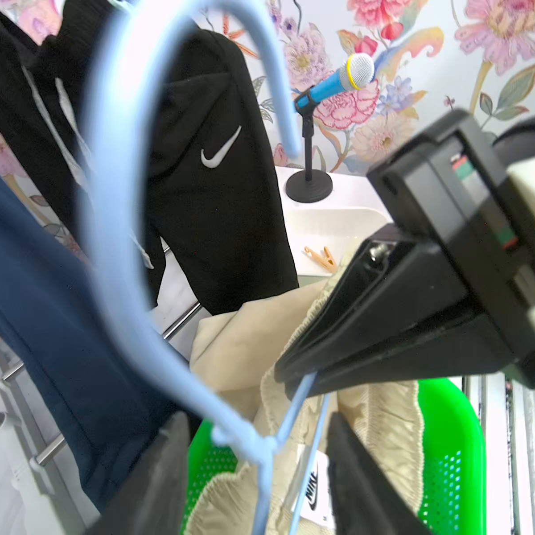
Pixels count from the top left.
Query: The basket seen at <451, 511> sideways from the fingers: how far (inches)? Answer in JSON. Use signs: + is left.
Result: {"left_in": -6.9}
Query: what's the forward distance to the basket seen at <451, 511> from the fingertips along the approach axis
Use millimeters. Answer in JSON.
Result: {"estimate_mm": 83}
